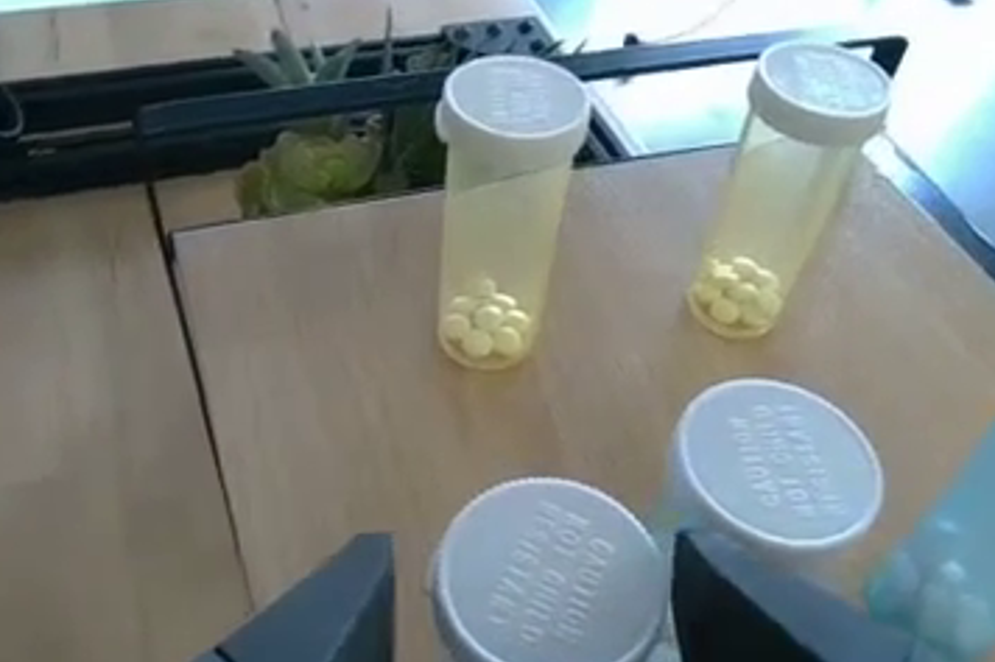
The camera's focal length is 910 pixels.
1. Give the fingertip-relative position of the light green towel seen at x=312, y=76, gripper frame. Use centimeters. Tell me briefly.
I can't spot any light green towel.
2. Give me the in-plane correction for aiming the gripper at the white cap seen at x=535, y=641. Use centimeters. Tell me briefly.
You'd go 0.3 cm to the left and 0.1 cm down.
